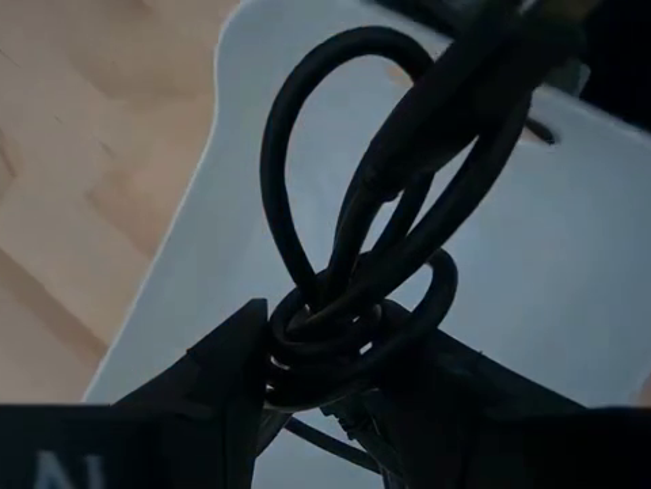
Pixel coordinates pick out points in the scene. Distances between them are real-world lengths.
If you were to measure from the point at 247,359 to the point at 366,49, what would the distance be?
0.063 m

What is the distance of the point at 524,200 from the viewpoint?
0.197 metres

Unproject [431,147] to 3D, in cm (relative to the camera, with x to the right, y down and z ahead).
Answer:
(1.7, -1.6, 7.2)

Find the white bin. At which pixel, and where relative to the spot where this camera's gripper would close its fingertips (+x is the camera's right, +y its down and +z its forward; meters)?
(608, 258), offset (0.118, -0.014, 0.085)

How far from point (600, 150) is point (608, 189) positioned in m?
0.017

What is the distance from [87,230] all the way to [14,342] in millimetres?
68

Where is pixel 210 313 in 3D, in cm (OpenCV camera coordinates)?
(-5.4, 3.2, 20.1)

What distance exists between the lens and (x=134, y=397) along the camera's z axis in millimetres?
59

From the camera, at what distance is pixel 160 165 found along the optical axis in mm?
201

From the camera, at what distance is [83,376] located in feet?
0.666

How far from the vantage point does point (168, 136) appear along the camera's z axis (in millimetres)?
201

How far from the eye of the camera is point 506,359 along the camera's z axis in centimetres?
19.0

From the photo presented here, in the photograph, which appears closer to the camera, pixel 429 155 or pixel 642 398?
pixel 429 155

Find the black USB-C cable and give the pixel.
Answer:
(372, 232)

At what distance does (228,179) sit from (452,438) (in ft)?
0.521

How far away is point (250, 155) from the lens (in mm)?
201

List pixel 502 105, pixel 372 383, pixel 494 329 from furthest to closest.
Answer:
pixel 494 329 > pixel 372 383 > pixel 502 105

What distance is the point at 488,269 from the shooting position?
0.641ft

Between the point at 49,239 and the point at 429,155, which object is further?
the point at 49,239
